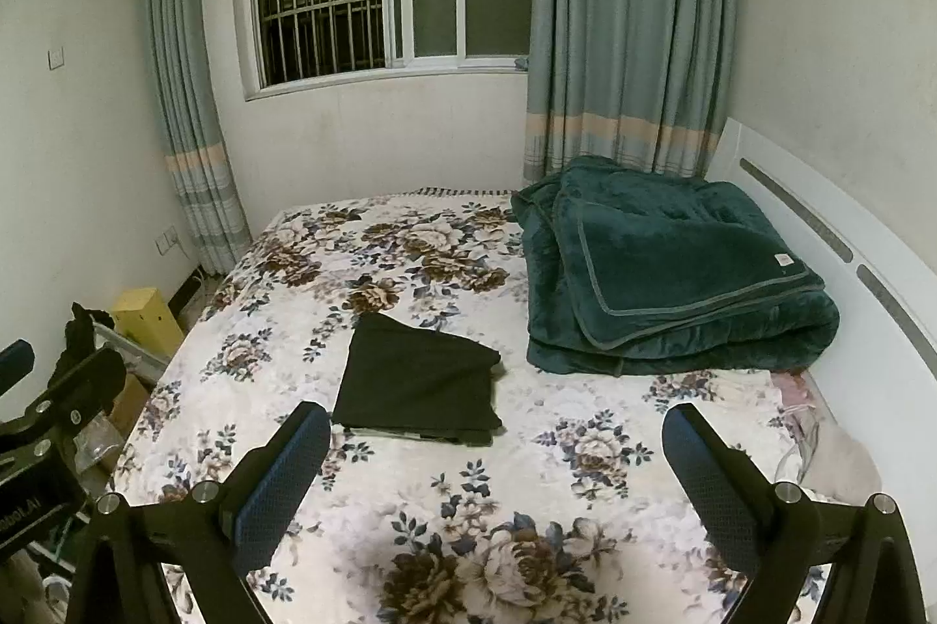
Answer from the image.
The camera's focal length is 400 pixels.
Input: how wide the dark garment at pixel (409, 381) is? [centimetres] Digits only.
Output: 29.7
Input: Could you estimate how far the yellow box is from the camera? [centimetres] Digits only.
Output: 128.3
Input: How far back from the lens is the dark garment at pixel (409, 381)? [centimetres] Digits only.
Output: 75.7
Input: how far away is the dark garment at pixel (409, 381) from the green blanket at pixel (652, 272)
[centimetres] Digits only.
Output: 54.8
